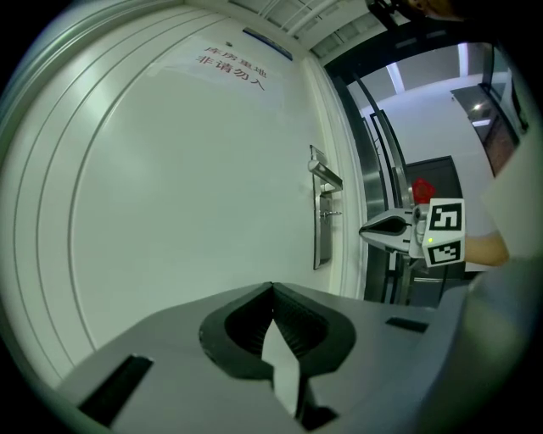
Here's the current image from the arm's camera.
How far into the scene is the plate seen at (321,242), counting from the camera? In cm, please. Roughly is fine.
30cm
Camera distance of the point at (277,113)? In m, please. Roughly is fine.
0.28m
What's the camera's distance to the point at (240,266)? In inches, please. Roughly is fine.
7in
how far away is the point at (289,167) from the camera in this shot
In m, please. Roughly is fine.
0.28m
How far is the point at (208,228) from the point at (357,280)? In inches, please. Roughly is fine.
18in
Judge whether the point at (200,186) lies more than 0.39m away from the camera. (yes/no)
No
